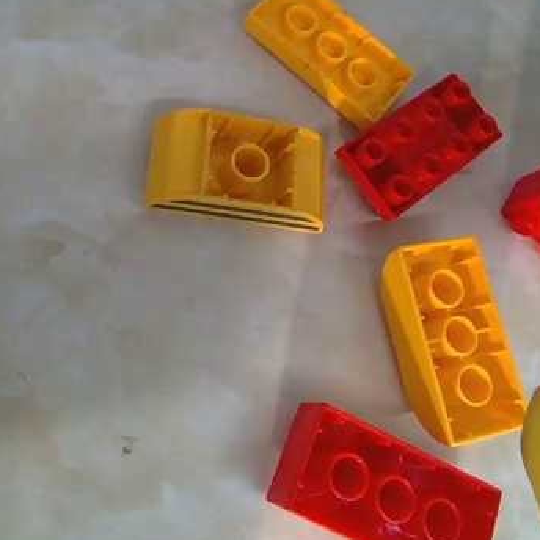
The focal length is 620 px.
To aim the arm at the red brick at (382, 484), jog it 5.0cm to the right and 8.6cm down.
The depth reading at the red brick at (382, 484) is 18.2cm.
